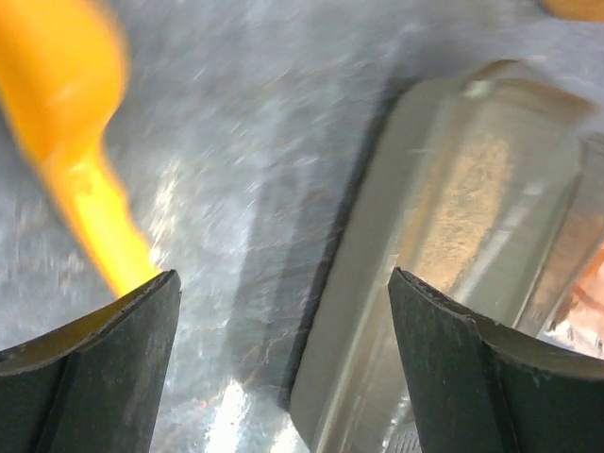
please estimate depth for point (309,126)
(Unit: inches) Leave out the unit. 10.7
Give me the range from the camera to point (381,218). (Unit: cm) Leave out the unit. 27.5
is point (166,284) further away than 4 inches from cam Yes
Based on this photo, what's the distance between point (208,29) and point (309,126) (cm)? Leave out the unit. 8.9
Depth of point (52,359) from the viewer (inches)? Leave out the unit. 2.8
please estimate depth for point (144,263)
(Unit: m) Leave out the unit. 0.214
